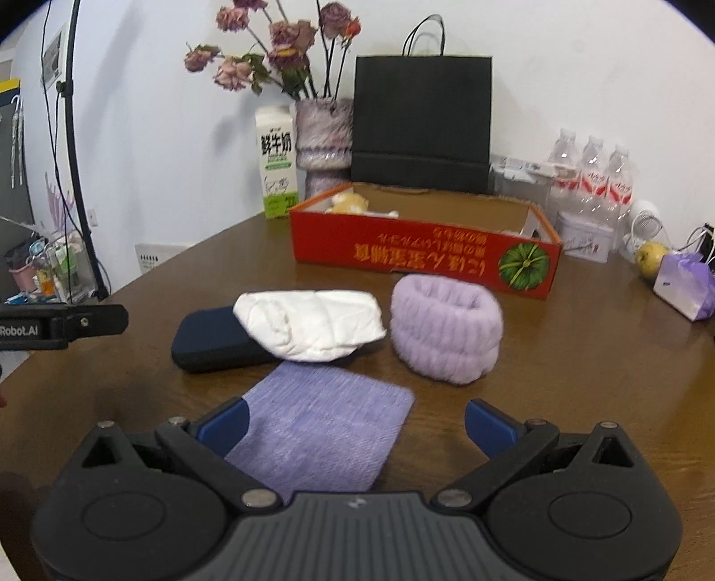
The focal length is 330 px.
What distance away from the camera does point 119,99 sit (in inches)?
30.18

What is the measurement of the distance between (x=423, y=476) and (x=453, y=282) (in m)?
0.148

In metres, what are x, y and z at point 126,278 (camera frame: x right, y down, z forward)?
(-1.068, -0.201, 1.248)

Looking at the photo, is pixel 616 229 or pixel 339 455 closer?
pixel 339 455

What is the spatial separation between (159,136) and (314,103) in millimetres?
660

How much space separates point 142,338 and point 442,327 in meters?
0.284

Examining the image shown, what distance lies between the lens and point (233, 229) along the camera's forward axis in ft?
1.905

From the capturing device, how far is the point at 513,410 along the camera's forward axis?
211 millimetres

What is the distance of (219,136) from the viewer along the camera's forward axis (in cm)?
74.7

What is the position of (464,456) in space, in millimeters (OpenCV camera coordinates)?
(64, 81, 182)

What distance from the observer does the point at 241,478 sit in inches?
2.43

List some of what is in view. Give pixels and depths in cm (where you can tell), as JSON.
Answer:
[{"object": "red cardboard box", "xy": [420, 254], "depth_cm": 36.8}, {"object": "flat purple cloth", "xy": [322, 424], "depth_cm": 18.0}, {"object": "dark navy case", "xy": [214, 337], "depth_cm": 24.6}, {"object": "crumpled white cloth", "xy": [312, 323], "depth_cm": 23.7}, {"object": "lilac fuzzy wristband", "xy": [447, 326], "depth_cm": 20.9}, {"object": "purple pouch", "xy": [683, 286]}]

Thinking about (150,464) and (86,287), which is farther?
(86,287)

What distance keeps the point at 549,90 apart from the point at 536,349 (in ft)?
1.802

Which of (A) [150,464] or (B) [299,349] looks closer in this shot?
(A) [150,464]

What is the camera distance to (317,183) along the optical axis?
618mm

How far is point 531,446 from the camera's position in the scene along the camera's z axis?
73mm

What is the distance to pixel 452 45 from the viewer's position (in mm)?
470
